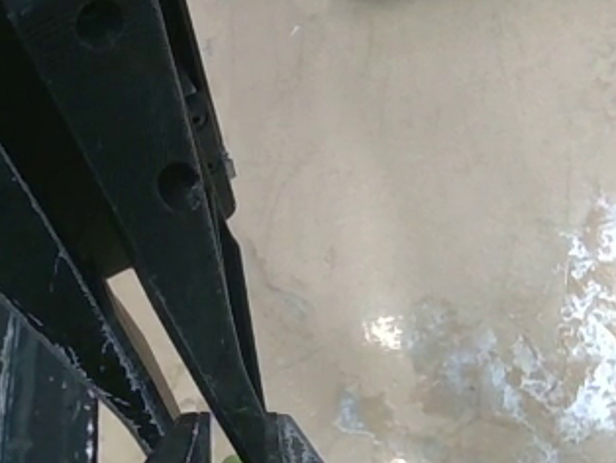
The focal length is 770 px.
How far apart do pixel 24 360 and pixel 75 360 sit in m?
0.323

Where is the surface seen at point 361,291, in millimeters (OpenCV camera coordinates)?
(25, 29, 372)

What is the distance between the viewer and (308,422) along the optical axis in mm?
346

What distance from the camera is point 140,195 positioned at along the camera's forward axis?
138mm

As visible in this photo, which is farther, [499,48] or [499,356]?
[499,48]

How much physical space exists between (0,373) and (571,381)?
31.3cm

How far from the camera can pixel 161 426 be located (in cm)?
15.0

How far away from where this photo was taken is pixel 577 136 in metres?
0.368

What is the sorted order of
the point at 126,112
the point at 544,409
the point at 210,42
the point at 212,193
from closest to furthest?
the point at 126,112 → the point at 212,193 → the point at 544,409 → the point at 210,42

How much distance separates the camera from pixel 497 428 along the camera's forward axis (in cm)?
30.9

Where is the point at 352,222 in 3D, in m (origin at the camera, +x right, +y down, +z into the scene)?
(0.022, -0.003, 0.397)

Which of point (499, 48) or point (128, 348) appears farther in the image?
point (499, 48)

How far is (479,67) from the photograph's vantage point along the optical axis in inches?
16.34

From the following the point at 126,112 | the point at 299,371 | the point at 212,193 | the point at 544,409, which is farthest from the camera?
the point at 299,371

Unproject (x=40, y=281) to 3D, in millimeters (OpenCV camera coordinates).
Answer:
(-49, 9, 138)

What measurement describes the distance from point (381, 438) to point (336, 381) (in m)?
0.037

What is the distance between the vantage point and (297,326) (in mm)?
377

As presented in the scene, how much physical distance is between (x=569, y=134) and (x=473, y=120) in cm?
4.8

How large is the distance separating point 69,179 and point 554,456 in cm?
22.2

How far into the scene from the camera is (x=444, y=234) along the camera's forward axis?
0.370 metres

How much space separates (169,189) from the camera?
141mm

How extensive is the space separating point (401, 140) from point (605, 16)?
11.1 cm
